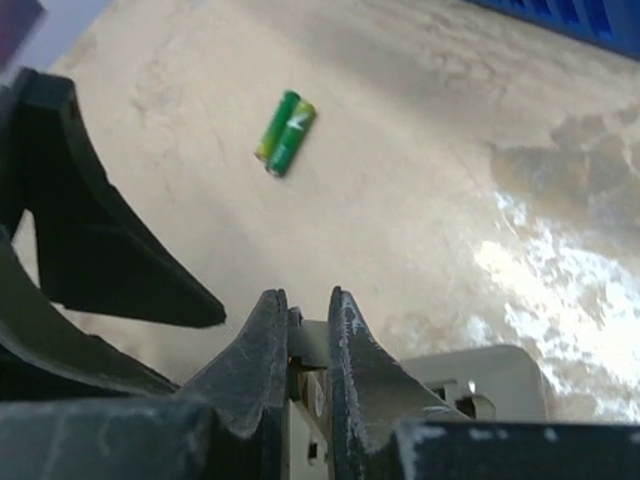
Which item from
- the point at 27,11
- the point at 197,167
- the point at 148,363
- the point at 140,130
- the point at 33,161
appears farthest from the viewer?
the point at 140,130

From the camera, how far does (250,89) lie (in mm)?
368

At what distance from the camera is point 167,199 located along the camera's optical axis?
1.186 ft

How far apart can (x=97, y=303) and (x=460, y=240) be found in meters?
0.15

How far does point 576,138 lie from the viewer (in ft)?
0.75

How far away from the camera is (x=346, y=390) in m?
0.09

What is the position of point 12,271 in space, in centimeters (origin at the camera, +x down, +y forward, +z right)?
(0.8, 14.9, -7.9)

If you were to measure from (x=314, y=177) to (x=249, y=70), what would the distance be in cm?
12.1

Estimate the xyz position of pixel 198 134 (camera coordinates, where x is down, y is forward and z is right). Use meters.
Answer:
(-0.068, 0.378, -0.079)

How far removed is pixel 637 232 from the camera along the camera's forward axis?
19.9 cm

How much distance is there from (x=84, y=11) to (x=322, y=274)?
478mm

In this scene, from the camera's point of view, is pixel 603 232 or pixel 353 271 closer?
pixel 603 232

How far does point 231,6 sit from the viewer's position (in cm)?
43.5

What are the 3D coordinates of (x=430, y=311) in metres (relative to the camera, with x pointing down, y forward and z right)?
(0.028, 0.228, 0.043)

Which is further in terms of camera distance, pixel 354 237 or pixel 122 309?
pixel 354 237

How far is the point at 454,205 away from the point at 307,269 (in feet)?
0.24

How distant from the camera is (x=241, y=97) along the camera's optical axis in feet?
1.21

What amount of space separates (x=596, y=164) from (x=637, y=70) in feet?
0.14

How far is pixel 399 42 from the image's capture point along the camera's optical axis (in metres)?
0.31

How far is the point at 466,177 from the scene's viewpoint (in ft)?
0.81

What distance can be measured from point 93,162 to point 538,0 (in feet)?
0.63

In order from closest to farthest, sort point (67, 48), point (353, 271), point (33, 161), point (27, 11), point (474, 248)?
point (27, 11)
point (33, 161)
point (474, 248)
point (353, 271)
point (67, 48)

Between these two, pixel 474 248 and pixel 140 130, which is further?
pixel 140 130
